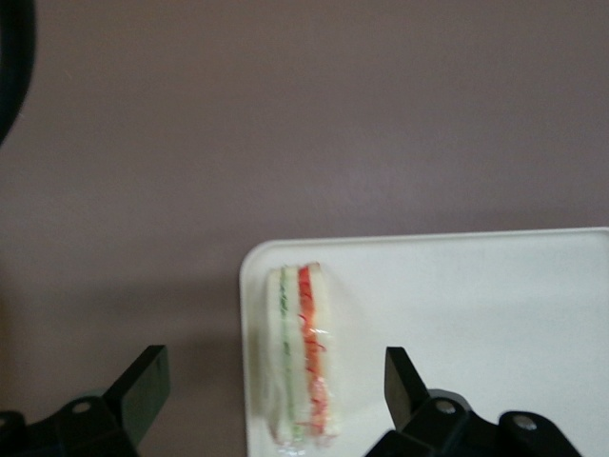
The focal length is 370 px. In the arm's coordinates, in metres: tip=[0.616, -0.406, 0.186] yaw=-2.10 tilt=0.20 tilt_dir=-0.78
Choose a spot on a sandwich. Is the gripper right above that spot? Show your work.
Sandwich: at (304, 352)
Going straight down, the gripper lands at: (283, 299)
Offset right in the picture ≈ 0.016 m
Offset up in the picture ≈ -0.036 m
Picture right, in the arm's axes = (cos(yaw), sin(yaw)) = (cos(-2.10), sin(-2.10)) = (-0.505, -0.863)
Picture up, in the arm's axes = (-sin(yaw), cos(yaw)) = (0.863, -0.505)
Move = offset right × picture right + offset up × picture up = 0.016 × (-0.505, -0.863) + (-0.036) × (0.863, -0.505) = (-0.039, 0.004) m
Goal = tip + move = (0.616, -0.406) + (-0.039, 0.004) = (0.577, -0.402) m
Length of the move = √((-0.039)² + 0.004²) = 0.039 m
Lined up (within 0.02 m)? 0.039 ≥ 0.02, so no
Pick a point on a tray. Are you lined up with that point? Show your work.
Tray: at (476, 324)
Going straight down, the gripper lands at: (283, 299)
Offset right in the picture ≈ 0.184 m
Offset up in the picture ≈ -0.031 m
Picture right, in the arm's axes = (cos(yaw), sin(yaw)) = (cos(-2.10), sin(-2.10)) = (-0.505, -0.863)
Picture up, in the arm's axes = (-sin(yaw), cos(yaw)) = (0.863, -0.505)
Move = offset right × picture right + offset up × picture up = 0.184 × (-0.505, -0.863) + (-0.031) × (0.863, -0.505) = (-0.120, -0.143) m
Goal = tip + move = (0.616, -0.406) + (-0.120, -0.143) = (0.496, -0.549) m
Length of the move = √((-0.120)² + (-0.143)²) = 0.187 m
Lined up (within 0.02 m)? 0.187 ≥ 0.02, so no
